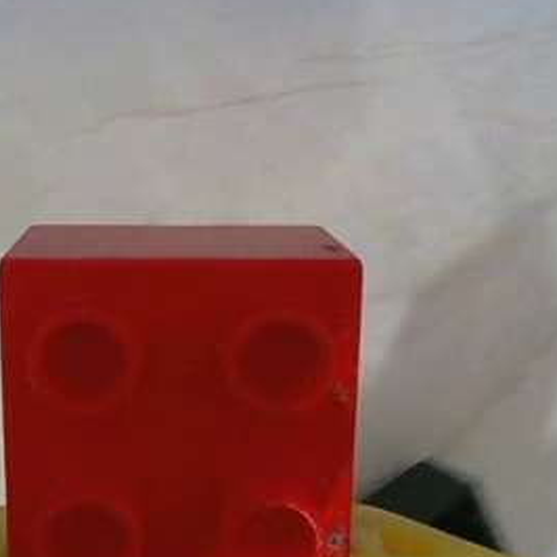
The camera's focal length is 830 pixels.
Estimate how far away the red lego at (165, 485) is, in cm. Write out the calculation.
Real size: about 3.0 cm
Edges: (7, 485), (350, 485)
Apparent size = 350 - 7 = 343 px
Depth = focal length * real size / apparent size = 830 * 3.0 / 343 = 7.3 cm
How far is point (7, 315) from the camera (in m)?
0.071
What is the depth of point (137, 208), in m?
0.172
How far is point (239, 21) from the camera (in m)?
0.176
